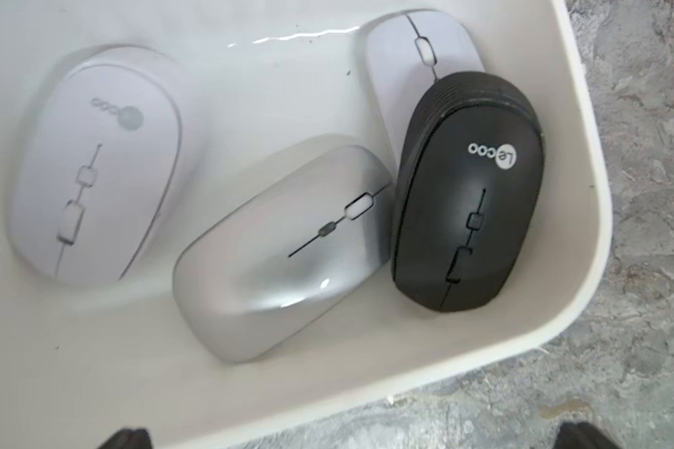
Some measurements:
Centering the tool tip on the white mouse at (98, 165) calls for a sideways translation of 10.3 cm left.
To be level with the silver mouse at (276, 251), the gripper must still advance 10.4 cm.
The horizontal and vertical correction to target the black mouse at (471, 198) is 4.5 cm right and 1.3 cm up.
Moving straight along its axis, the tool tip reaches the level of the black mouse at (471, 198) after 8.5 cm.
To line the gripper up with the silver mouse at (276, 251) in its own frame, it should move 3.6 cm left and 2.2 cm down.
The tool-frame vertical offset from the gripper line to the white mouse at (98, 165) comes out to 2.2 cm up.
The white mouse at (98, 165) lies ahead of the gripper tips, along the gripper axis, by 9.7 cm.
